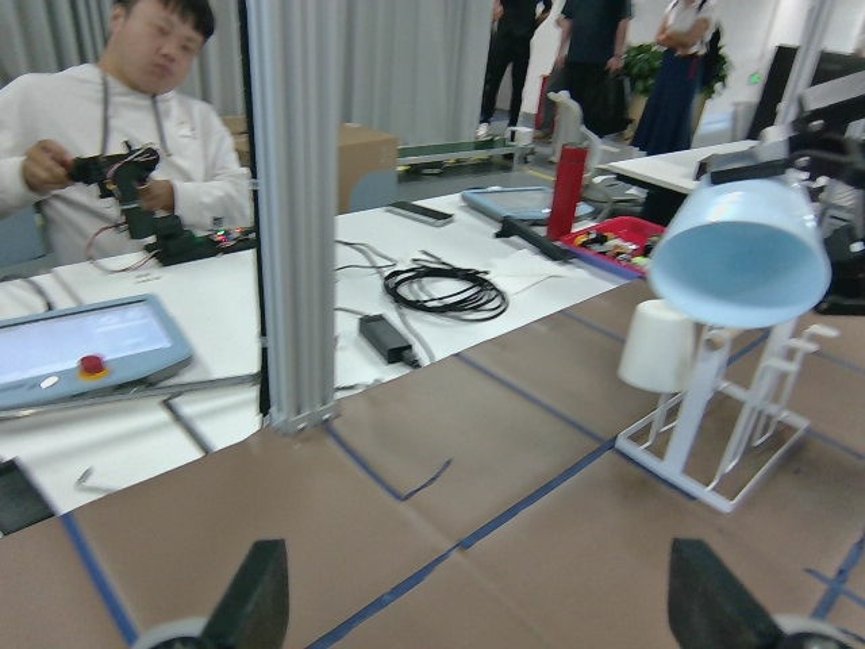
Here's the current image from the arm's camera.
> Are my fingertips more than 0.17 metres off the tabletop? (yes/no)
yes
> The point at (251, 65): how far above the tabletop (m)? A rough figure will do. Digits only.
0.35
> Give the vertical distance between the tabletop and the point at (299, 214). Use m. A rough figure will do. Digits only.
0.23
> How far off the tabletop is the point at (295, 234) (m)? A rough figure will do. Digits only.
0.21
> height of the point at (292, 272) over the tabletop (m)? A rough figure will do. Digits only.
0.17
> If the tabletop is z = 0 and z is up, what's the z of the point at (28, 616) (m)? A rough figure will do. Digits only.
0.00
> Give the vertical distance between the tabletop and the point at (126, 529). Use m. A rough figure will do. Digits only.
0.00
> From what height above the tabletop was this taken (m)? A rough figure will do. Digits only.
0.43
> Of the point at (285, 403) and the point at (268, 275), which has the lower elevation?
point at (285, 403)
